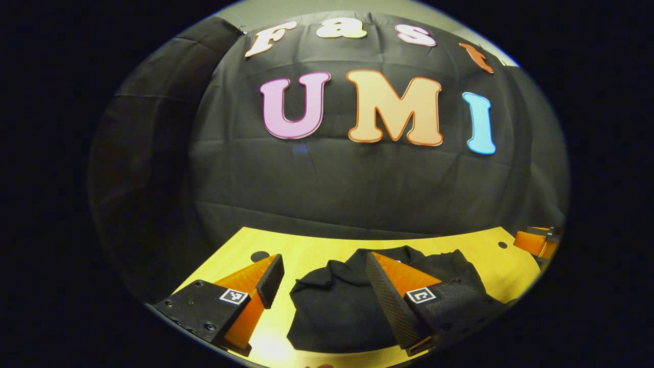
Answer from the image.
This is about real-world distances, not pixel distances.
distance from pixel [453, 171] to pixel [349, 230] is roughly 46.0 centimeters
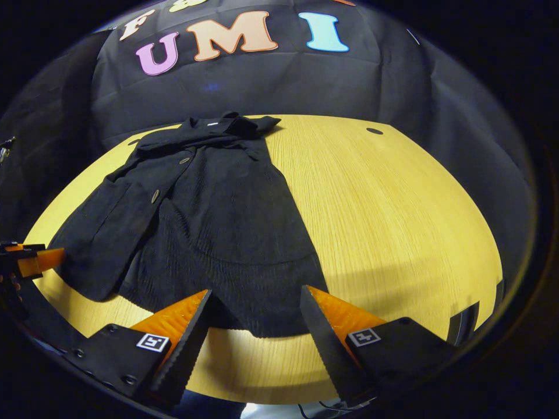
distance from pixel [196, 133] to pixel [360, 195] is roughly 33.6 centimeters
